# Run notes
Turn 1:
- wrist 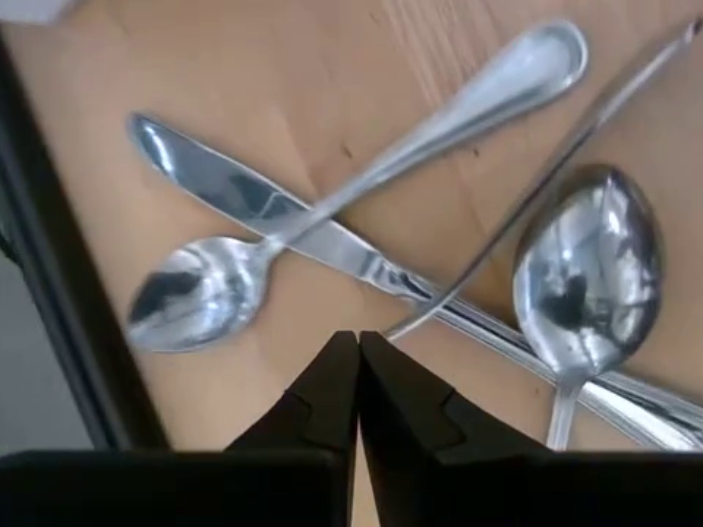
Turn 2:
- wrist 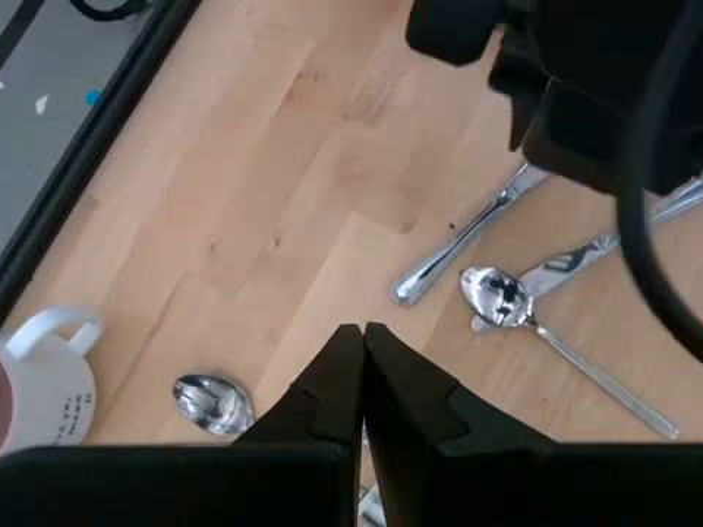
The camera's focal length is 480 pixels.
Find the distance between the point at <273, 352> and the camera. 34.7 cm.
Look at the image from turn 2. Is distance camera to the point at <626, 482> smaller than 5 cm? Yep.
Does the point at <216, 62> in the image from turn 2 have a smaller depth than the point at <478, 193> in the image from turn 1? Nope.
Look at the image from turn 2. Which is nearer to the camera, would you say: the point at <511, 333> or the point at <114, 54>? The point at <511, 333>.
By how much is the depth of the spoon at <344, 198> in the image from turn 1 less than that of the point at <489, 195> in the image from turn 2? 19.3 cm.
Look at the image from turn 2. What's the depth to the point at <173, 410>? 34.3 cm.
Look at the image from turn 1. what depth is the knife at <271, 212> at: 17.6 cm.
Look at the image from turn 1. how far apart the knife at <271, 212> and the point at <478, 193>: 7.4 cm.
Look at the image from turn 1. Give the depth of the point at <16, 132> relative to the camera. 20.3 cm.
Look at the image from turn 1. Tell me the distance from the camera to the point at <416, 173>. 16.0 cm.
